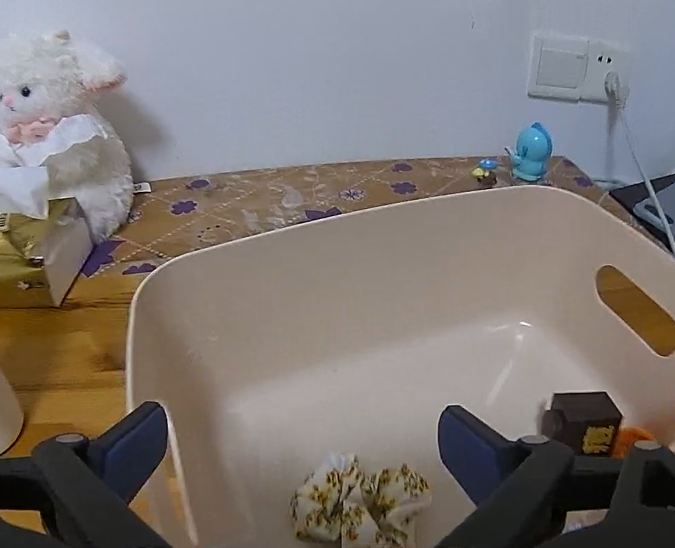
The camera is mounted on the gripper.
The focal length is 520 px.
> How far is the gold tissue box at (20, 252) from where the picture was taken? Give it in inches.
Roughly 15.7 inches.
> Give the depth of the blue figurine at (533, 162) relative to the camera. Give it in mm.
Roughly 598 millimetres.
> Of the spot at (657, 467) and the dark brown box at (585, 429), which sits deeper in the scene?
The dark brown box at (585, 429).
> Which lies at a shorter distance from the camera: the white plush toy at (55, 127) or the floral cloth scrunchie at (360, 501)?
The floral cloth scrunchie.
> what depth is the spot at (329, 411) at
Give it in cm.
Roughly 32.9 centimetres.
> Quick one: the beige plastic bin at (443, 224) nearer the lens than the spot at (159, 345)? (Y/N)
N.
